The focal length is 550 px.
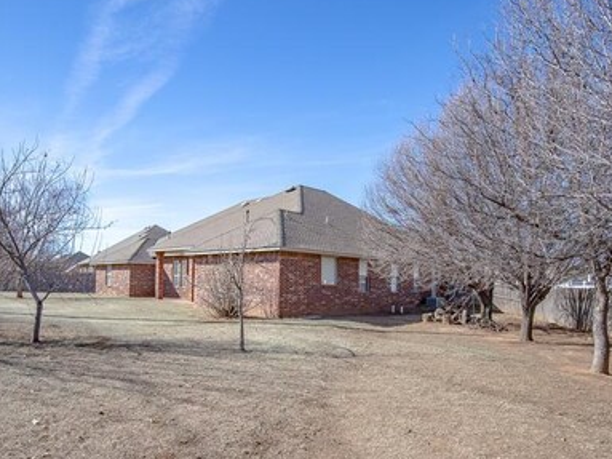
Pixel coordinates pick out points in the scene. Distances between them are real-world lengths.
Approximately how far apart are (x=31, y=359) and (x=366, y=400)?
586cm

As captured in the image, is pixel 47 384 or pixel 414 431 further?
pixel 47 384

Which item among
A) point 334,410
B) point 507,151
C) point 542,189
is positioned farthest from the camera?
point 507,151

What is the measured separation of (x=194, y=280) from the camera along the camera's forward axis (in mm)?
24215

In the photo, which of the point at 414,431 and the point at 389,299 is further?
the point at 389,299

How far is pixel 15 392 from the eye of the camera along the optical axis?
21.9 feet

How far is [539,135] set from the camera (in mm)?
7537

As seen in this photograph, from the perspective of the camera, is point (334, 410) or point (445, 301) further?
point (445, 301)

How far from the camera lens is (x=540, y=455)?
16.8ft

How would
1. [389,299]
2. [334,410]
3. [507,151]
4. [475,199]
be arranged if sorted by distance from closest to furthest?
[334,410] < [507,151] < [475,199] < [389,299]

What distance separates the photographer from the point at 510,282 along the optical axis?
14.0m

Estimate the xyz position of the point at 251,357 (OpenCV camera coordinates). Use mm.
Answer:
(-997, 2339, 9873)

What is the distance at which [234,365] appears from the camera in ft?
29.5

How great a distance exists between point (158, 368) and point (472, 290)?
1173 centimetres

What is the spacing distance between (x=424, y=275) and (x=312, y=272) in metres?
3.97

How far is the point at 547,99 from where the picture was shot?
296 inches

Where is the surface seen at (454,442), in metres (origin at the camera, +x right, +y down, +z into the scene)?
(1.46, 2.11, 5.40)

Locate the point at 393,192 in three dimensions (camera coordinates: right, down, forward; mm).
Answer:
(2713, -1108, 17473)

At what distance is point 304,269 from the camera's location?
19.2 m

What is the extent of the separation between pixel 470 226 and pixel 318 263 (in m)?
8.35

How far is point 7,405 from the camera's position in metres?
6.05

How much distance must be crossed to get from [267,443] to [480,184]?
24.0 ft

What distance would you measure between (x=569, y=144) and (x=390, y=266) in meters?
13.4
